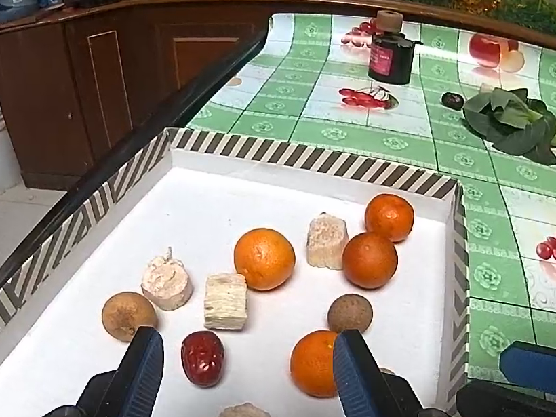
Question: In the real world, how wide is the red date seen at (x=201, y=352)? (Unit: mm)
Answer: 20

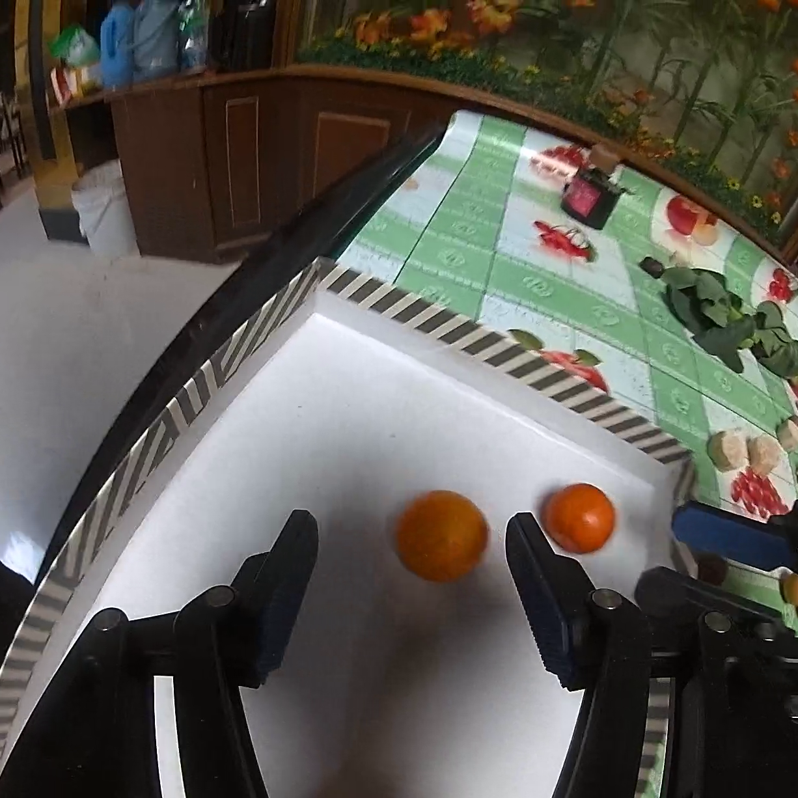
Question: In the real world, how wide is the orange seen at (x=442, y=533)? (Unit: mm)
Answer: 34

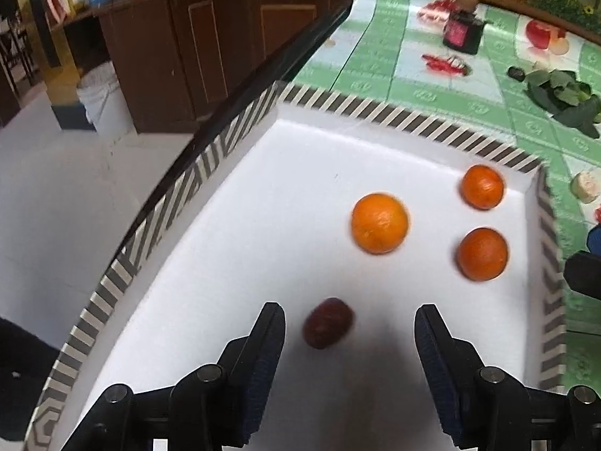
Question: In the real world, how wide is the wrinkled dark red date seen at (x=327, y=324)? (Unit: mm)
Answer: 28

